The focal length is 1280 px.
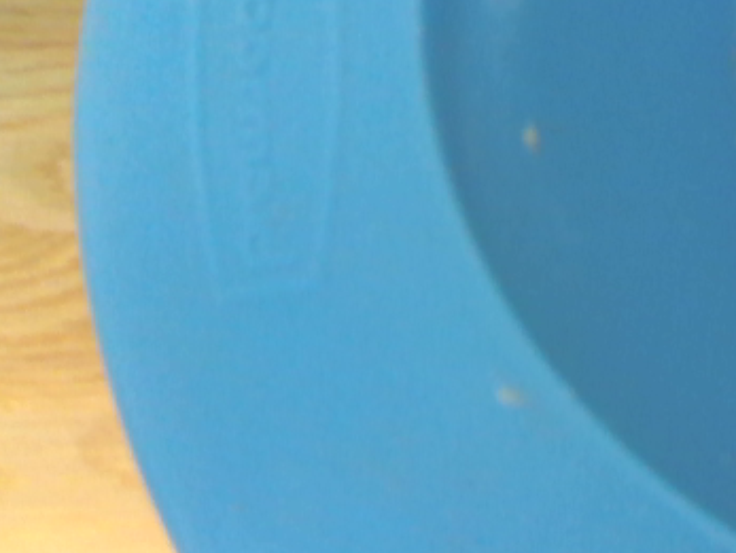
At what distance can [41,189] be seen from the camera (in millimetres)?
353

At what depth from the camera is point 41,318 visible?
340 mm

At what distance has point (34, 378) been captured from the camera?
335 mm

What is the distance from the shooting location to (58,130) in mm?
358

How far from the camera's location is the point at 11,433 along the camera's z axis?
33.0 cm

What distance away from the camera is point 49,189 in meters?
0.35

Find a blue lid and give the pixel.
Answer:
[639, 367]
